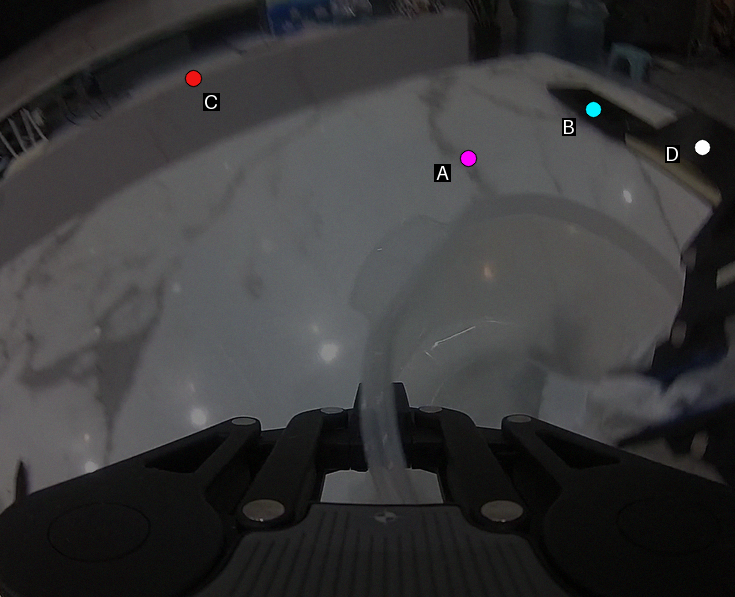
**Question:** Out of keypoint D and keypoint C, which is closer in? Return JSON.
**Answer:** {"estimate": "keypoint D"}

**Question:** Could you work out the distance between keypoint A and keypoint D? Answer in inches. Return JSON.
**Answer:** {"estimate_in": 11.1}

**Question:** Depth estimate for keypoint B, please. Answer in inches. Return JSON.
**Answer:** {"estimate_in": 15.4}

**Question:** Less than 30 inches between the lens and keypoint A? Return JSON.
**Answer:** {"estimate": true}

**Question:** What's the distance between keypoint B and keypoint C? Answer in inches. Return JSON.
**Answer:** {"estimate_in": 46.0}

